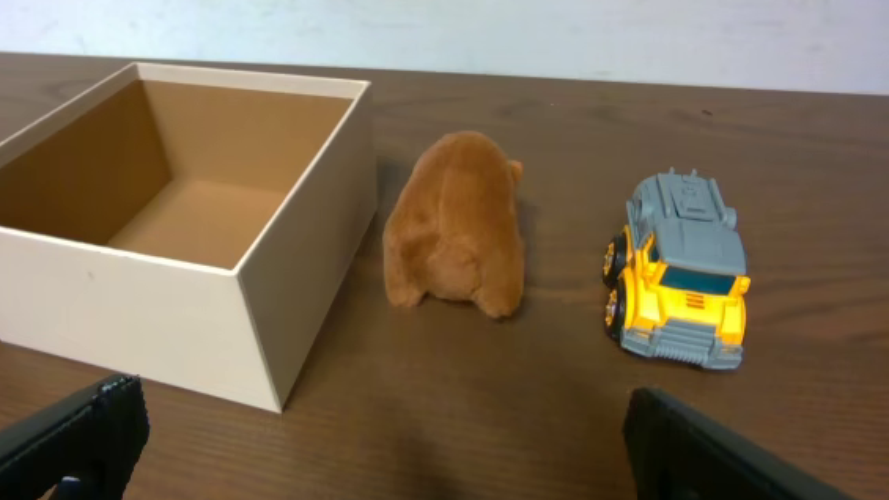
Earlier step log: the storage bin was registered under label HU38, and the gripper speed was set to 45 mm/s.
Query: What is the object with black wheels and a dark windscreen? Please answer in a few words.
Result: A toy truck
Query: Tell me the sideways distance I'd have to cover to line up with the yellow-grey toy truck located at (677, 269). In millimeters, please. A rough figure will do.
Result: right by 142
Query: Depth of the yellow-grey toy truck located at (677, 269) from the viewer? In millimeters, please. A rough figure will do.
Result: 244
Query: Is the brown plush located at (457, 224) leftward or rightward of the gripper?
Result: right
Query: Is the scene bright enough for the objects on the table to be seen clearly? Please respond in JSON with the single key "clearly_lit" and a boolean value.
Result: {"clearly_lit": true}
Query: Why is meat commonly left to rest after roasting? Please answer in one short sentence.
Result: Resting allows the meat to retain more of its juices when it is carved.
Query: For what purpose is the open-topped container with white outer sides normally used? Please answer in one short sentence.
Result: It is normally used for holding or storing items.
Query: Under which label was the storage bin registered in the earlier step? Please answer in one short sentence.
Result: The storage bin was registered under label HU38.
